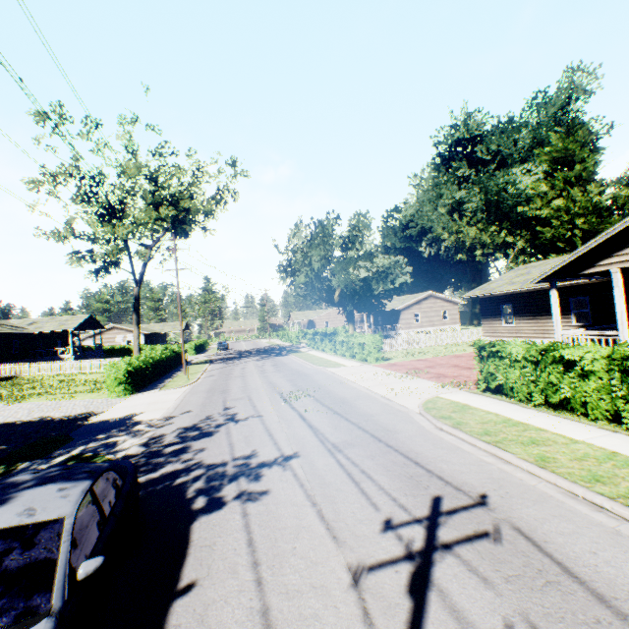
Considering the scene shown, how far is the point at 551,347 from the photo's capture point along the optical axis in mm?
9852

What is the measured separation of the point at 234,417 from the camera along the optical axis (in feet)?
41.2

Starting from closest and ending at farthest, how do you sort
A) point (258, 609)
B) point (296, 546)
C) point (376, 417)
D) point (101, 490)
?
point (258, 609) → point (101, 490) → point (296, 546) → point (376, 417)

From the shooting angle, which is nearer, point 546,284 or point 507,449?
point 507,449

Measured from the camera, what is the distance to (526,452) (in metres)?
7.14

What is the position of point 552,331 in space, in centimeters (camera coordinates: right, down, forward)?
(1486, 107, 1961)

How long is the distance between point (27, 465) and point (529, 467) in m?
13.2

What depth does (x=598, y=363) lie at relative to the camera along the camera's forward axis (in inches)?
337

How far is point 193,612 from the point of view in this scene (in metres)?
3.94

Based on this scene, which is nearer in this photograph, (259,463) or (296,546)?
(296,546)

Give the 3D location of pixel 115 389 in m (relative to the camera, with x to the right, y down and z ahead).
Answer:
(-11.87, 4.48, 18.75)

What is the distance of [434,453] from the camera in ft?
25.5

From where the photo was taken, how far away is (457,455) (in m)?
7.56

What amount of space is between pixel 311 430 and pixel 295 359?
21809 mm

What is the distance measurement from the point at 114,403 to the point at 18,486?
15.4 meters

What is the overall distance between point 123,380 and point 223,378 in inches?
249

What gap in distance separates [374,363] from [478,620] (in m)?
20.3

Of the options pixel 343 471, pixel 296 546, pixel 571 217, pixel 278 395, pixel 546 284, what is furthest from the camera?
pixel 571 217

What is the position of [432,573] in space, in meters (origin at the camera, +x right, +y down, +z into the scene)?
(1.58, 3.46, 4.20)

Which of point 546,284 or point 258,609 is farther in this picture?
point 546,284

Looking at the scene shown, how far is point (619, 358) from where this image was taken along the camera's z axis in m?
8.37

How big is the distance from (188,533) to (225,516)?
0.67 meters

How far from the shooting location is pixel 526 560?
427 centimetres
